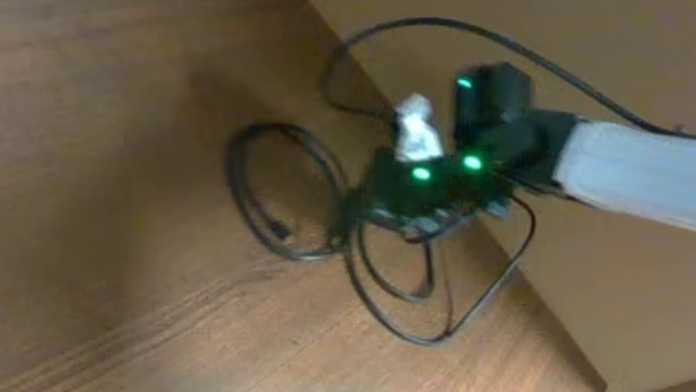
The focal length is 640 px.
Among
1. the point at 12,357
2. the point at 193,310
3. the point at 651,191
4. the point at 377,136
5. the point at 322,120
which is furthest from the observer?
the point at 377,136

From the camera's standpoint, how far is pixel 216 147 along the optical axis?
677 millimetres

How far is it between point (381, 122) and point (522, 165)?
0.404 metres

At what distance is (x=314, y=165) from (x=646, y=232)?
42.6 cm

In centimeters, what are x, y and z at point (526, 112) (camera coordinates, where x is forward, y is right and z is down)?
(57.0, 14.6, -6.8)

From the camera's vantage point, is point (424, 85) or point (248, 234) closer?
point (248, 234)

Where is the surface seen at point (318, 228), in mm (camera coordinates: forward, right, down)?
(708, -34, 36)

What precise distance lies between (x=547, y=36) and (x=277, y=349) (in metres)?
0.535

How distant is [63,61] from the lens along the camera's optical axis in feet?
1.973

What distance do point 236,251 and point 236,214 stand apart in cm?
4.6

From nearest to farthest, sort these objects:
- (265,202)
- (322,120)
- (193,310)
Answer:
(193,310), (265,202), (322,120)

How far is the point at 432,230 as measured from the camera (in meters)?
0.692

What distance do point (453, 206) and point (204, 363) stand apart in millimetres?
277

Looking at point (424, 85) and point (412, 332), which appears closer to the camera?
point (412, 332)

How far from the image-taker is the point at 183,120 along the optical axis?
66.6cm

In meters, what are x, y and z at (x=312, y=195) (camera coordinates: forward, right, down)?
(0.737, -0.042, 0.000)

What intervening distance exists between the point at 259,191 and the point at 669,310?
21.90 inches

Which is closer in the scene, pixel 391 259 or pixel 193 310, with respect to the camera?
pixel 193 310

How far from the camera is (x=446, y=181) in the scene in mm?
617

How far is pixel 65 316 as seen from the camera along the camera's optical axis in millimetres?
454

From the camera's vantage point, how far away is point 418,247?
81.5 centimetres

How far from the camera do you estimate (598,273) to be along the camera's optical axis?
898mm

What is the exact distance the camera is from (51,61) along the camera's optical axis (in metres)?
0.592
